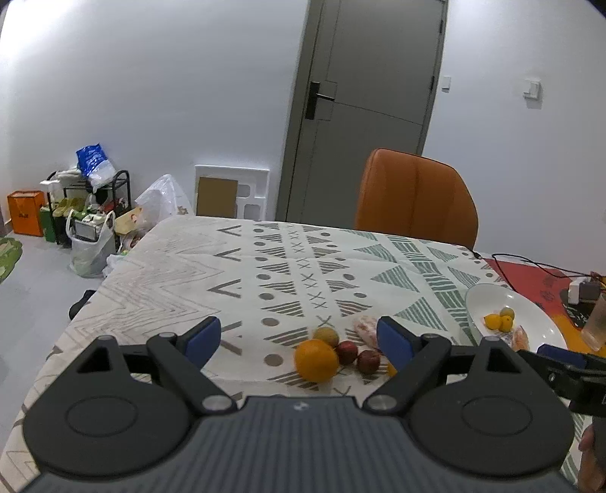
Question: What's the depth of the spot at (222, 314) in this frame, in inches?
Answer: 11.7 inches.

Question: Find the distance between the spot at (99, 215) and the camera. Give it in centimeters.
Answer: 130.9 centimeters.

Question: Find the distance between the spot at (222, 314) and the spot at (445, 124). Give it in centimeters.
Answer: 166.6 centimeters.

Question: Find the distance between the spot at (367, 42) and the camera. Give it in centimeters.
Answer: 129.0 centimeters.

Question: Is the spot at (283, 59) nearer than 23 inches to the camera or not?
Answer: Nope.

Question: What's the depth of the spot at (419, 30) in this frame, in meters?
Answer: 1.246 meters.

